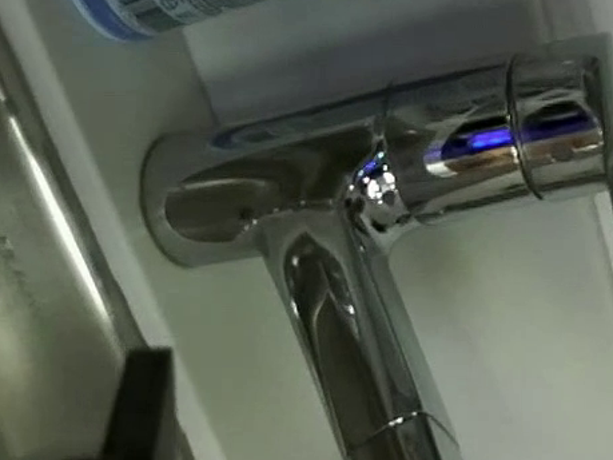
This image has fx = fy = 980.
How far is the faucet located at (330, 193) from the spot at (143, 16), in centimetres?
They're about 10.1cm apart.
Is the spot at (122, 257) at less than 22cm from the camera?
no
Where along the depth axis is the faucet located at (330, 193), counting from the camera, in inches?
I'd say 14.1in.
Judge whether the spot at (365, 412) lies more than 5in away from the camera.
yes
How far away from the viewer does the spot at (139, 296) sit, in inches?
About 15.6in.
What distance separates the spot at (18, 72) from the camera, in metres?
Looks like 0.368m.
